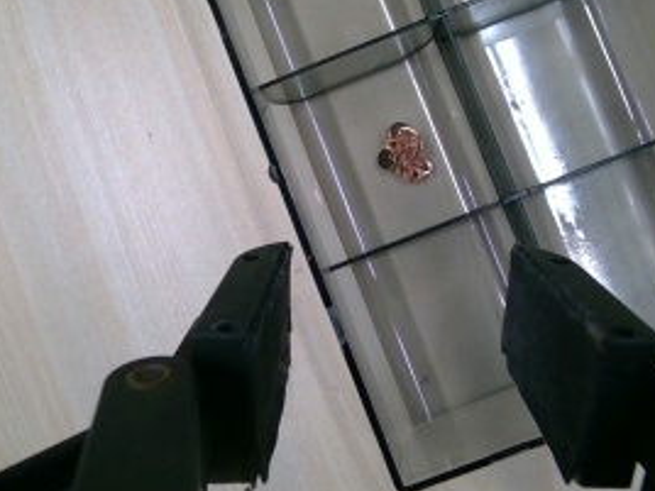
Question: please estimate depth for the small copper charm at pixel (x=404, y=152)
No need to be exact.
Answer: Around 18 cm.

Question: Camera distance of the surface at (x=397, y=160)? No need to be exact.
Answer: Around 18 cm.

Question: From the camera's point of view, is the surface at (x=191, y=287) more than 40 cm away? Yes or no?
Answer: No.

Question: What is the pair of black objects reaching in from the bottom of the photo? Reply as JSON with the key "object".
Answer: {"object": "gripper fingers"}

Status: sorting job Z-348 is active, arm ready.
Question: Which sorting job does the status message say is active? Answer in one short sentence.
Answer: The active sorting job is Z-348.

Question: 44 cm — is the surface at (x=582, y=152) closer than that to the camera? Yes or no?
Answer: Yes.

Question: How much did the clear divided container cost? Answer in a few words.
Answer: Can't tell from the photo.

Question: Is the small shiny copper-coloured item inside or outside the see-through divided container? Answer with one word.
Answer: Inside

